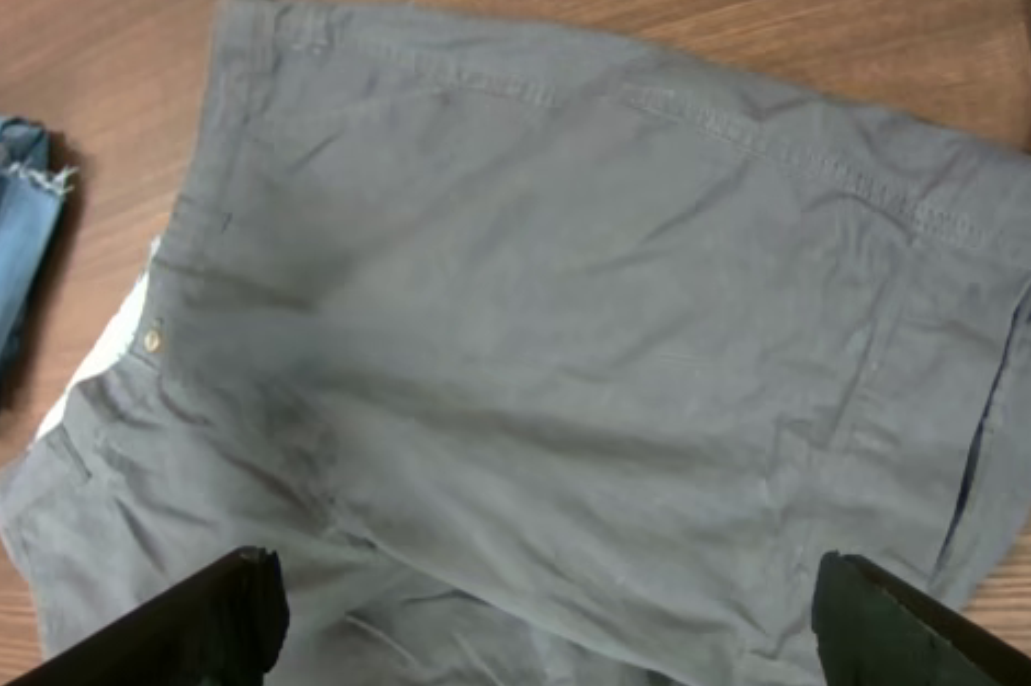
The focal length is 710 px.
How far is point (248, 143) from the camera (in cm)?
45.5
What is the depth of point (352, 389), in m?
0.41
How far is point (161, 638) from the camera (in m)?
0.07
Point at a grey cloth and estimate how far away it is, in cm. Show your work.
Position in the image: (610, 316)
Edges: (150, 285), (1007, 543)
Size in pixels = √((1007 - 150)² + (543 - 285)²) = 895 px
Actual size ≈ 49.0 cm
Distance from the camera = focal length × actual size / size in pixels = 710 × 49.0 / 895 = 38.9 cm
